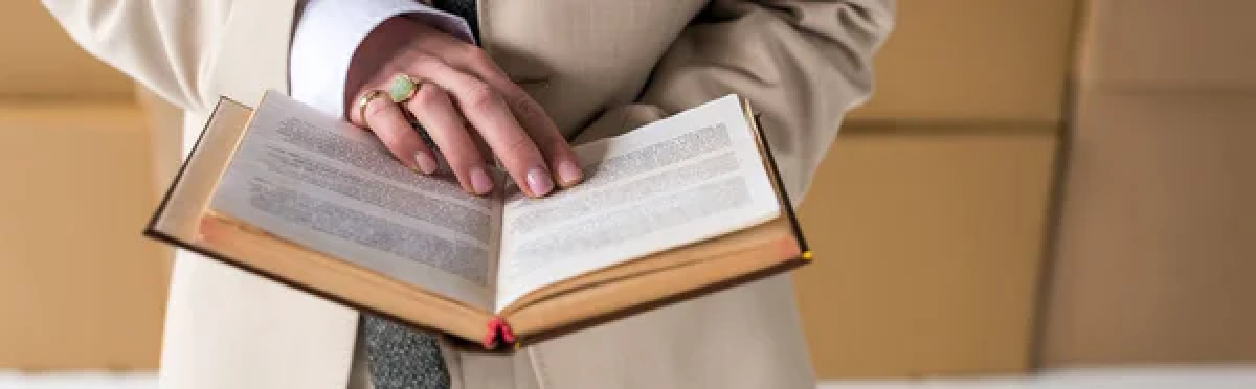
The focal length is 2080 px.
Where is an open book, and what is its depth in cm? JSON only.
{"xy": [486, 243], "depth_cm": 87.8}
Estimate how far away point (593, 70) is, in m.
1.02
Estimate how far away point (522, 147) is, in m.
0.91
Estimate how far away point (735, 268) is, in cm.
81.6
